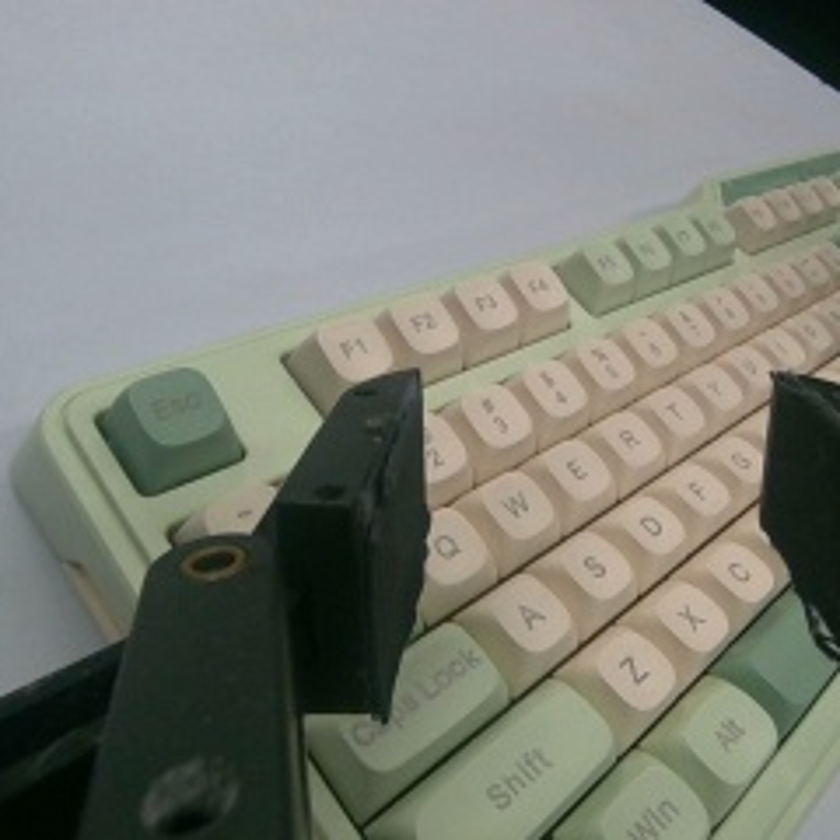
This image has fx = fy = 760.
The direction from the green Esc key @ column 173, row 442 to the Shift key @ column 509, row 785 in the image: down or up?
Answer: down
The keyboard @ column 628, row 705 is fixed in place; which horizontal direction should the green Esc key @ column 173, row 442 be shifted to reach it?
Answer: right
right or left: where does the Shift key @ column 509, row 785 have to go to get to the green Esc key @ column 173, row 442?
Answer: left
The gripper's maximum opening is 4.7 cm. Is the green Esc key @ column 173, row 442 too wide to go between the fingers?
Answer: no
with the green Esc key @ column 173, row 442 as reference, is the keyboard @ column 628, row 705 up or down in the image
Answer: down
